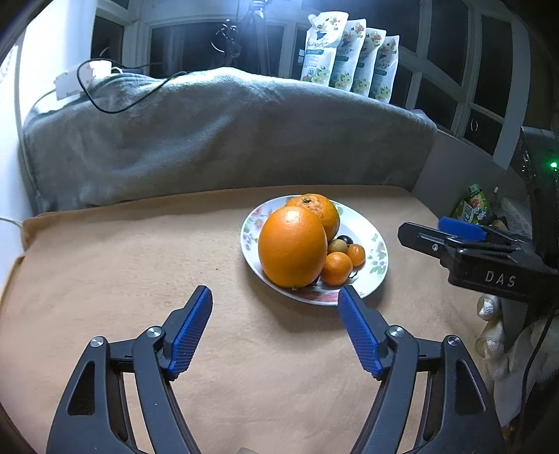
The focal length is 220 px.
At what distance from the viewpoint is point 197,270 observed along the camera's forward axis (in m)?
0.230

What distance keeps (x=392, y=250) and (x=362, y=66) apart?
46.0cm

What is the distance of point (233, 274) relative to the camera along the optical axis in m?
0.233

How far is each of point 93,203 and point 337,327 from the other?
1.283ft

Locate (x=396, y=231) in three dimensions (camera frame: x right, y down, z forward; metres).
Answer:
(0.206, -0.002, 0.325)

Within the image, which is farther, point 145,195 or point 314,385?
point 145,195

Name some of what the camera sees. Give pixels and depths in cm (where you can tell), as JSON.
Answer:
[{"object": "floral white plate", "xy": [374, 241], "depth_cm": 26.2}, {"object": "rougher orange", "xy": [320, 210]}, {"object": "large smooth orange", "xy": [292, 251], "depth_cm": 17.5}]

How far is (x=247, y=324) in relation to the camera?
0.626 feet

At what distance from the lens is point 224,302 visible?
0.676ft

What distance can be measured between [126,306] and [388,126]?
0.482 meters

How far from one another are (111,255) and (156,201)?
0.362ft

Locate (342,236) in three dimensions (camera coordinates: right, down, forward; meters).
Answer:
(0.088, 0.005, 0.273)

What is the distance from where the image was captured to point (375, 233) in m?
0.269

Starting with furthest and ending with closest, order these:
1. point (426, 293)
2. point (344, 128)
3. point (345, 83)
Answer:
point (345, 83) > point (344, 128) > point (426, 293)

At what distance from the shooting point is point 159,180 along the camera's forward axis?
268 mm

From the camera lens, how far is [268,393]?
0.140 metres

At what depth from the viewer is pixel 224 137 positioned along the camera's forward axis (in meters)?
0.263

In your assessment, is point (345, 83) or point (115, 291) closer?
point (115, 291)
